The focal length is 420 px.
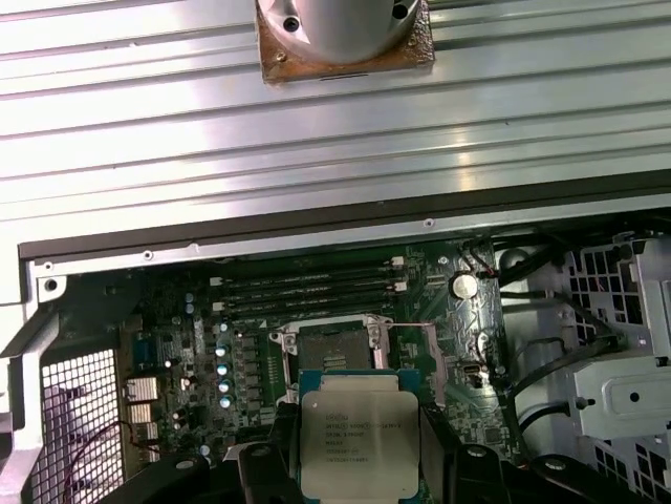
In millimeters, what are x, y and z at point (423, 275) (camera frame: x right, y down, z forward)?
(73, 15, 347)

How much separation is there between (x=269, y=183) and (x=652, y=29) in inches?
15.14

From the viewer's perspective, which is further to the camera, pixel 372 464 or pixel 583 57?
pixel 583 57

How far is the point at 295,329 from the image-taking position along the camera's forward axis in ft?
1.128

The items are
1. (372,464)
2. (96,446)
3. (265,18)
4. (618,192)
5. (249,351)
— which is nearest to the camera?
(372,464)

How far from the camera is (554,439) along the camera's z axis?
0.348 meters

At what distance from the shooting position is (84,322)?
245mm

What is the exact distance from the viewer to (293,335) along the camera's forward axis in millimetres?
340

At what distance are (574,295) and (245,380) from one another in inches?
11.13

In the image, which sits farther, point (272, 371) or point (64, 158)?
point (64, 158)

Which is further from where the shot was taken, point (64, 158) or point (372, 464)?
point (64, 158)

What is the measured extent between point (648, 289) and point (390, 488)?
0.226 meters

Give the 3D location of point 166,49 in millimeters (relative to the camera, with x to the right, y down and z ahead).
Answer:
(-160, -195, 387)

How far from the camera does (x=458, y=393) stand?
340 mm

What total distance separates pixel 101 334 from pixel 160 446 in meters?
0.111

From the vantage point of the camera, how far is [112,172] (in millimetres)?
382

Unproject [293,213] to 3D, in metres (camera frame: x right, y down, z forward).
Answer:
(-0.021, -0.021, 0.200)

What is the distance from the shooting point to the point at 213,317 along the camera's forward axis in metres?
0.345

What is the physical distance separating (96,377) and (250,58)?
0.987ft

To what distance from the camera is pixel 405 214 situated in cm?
20.0

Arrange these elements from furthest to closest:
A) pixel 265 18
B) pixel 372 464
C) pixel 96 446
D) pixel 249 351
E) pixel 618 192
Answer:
pixel 265 18
pixel 249 351
pixel 96 446
pixel 618 192
pixel 372 464

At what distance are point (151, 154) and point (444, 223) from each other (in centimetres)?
29.9

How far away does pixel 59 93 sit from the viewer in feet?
1.262
